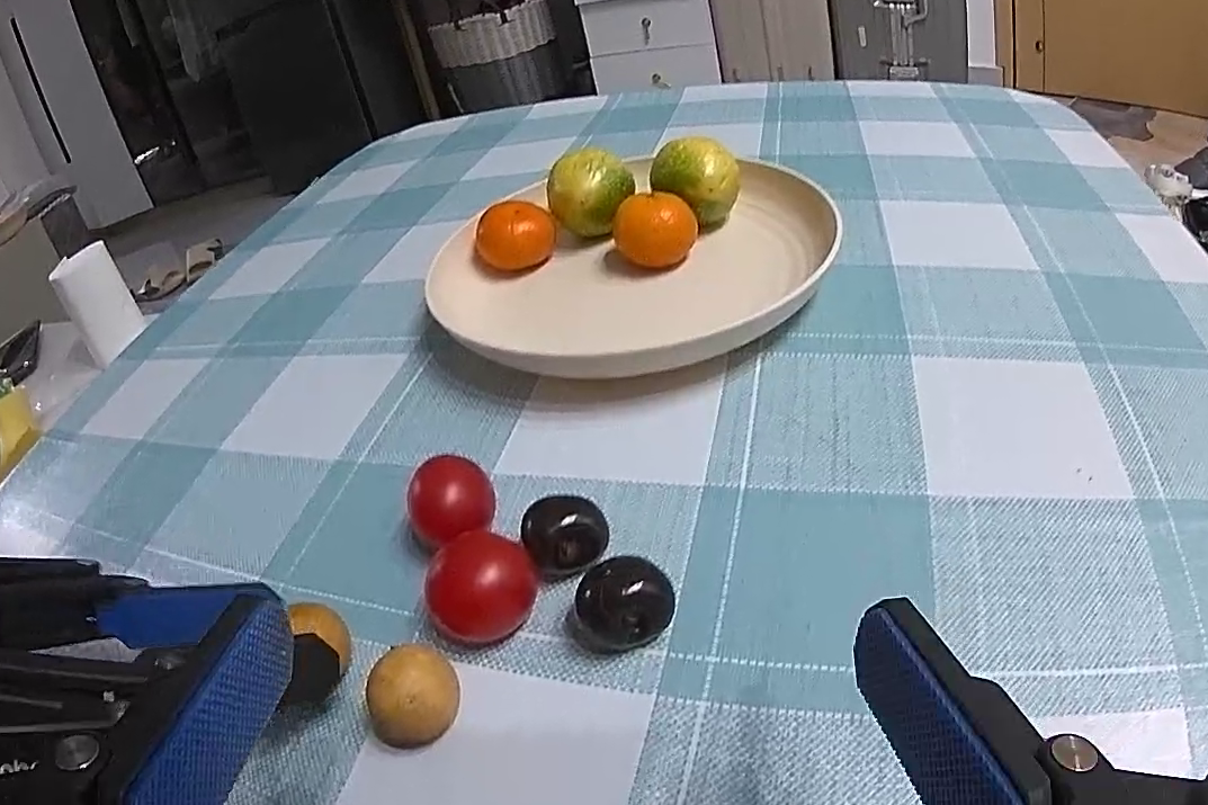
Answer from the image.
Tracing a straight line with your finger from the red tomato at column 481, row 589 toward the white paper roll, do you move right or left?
Left.

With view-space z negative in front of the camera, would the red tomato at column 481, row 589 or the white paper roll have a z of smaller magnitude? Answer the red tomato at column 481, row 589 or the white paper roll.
The red tomato.

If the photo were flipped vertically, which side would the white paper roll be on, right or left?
Left.

